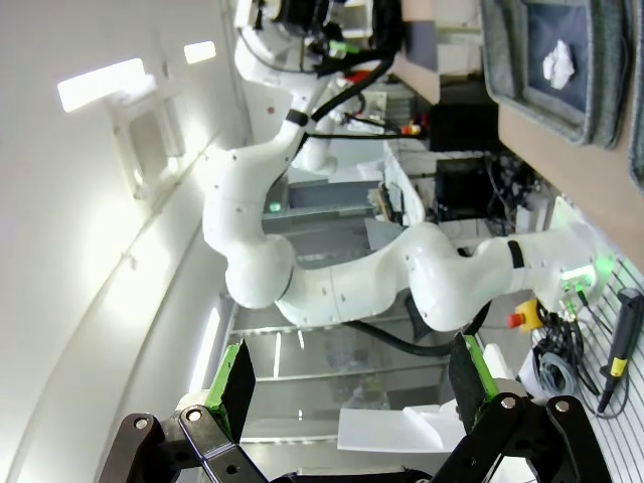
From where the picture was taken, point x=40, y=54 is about 134.2 cm away.
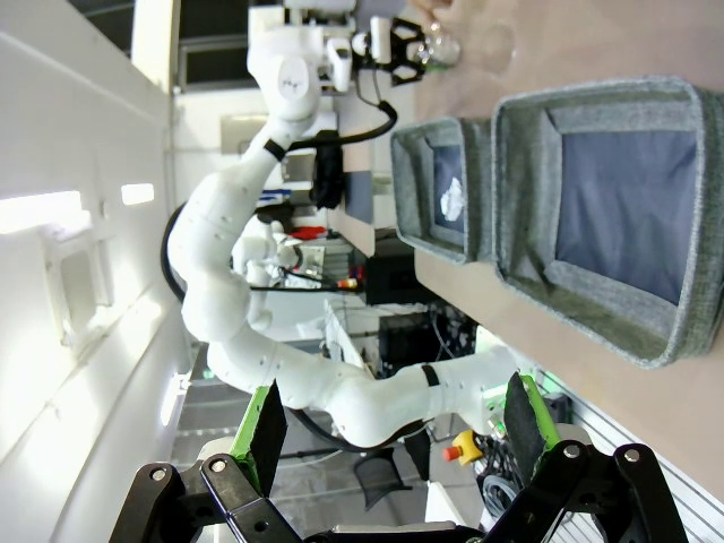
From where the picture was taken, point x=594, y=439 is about 59.8 cm away.
